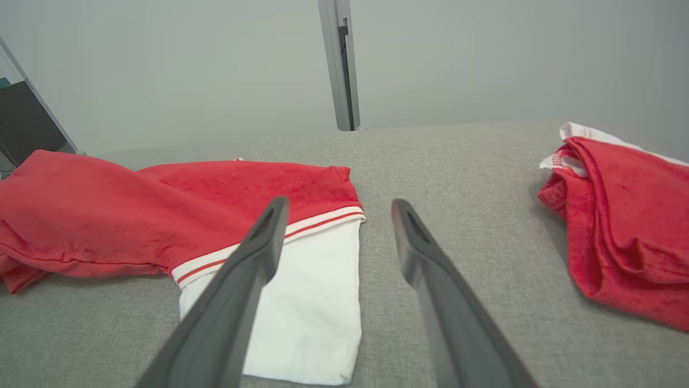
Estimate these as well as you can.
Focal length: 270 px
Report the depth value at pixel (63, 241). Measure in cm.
19.8
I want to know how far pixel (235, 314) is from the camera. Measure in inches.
2.5
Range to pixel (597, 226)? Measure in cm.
16.6
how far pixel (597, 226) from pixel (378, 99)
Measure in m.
0.575
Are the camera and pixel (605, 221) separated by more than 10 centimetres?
yes
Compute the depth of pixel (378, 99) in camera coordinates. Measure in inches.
26.5
